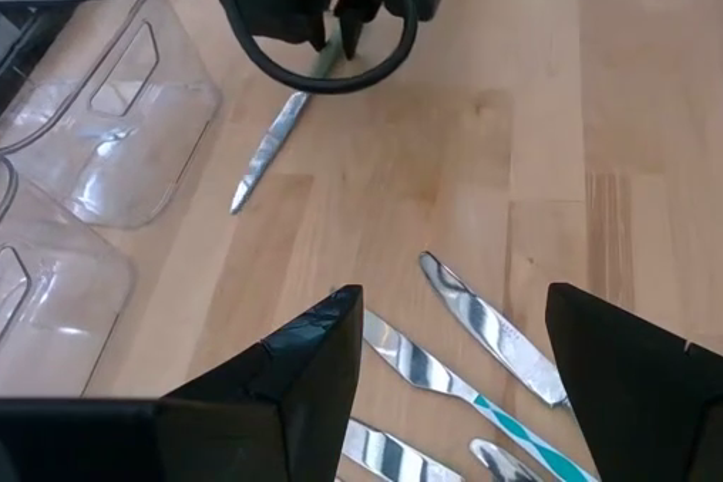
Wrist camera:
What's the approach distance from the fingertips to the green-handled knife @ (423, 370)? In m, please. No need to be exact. I'd say 0.11 m.
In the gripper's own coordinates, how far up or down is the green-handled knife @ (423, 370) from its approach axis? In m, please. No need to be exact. It's 0.10 m down in the gripper's frame.
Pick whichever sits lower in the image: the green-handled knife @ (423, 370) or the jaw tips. In the image, the green-handled knife @ (423, 370) appears lower than the jaw tips.
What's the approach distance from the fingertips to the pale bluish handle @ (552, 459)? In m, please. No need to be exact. I'd say 0.07 m.
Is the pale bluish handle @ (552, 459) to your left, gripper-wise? Nope
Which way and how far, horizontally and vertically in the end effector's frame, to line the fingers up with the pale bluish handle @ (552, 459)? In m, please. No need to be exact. The gripper should go 0.06 m right and 0.12 m down.
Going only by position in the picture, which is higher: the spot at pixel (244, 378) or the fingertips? The fingertips are higher in the picture.
